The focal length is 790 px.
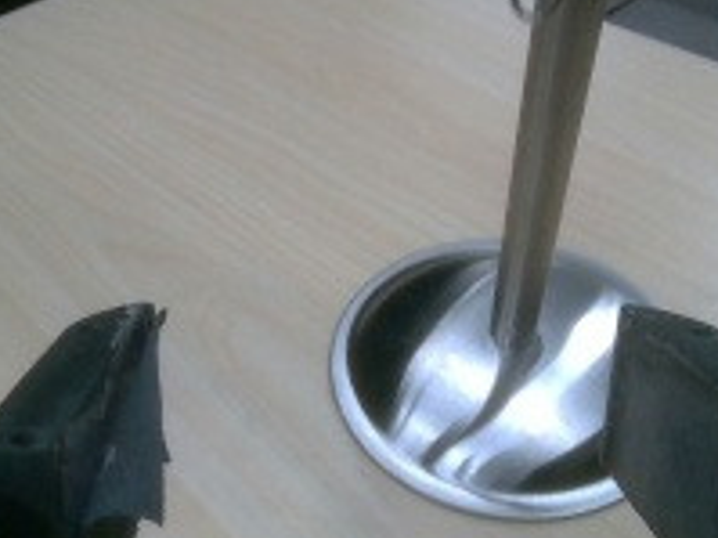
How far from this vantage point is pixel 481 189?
0.414 m

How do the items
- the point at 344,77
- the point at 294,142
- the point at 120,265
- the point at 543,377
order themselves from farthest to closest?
the point at 344,77 → the point at 294,142 → the point at 120,265 → the point at 543,377

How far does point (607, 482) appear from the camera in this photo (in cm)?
28.9

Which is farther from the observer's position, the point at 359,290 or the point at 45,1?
the point at 45,1

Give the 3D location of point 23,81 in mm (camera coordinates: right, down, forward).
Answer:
(-218, -122, 502)

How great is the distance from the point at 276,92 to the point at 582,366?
0.259 m

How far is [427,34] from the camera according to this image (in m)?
0.524

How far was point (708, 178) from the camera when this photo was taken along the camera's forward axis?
0.416 meters

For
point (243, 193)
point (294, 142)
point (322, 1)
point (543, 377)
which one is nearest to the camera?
point (543, 377)

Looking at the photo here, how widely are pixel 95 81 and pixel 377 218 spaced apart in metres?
0.225

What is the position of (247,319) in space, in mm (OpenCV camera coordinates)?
(-51, 23, 353)

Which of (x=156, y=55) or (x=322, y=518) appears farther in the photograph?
(x=156, y=55)

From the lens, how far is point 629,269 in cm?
37.1

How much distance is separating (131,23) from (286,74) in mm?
135

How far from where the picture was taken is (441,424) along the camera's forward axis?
0.307m

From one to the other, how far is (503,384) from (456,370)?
2.0cm

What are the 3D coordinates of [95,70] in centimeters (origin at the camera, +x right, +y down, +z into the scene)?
(-17.3, -13.0, 50.8)

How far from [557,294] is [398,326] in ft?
0.238

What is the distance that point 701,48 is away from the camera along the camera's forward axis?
1.829 metres

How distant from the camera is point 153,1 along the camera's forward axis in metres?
0.572

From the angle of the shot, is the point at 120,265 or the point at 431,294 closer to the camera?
the point at 431,294

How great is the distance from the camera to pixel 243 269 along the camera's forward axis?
1.235 ft

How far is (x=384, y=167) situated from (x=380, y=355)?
0.131m
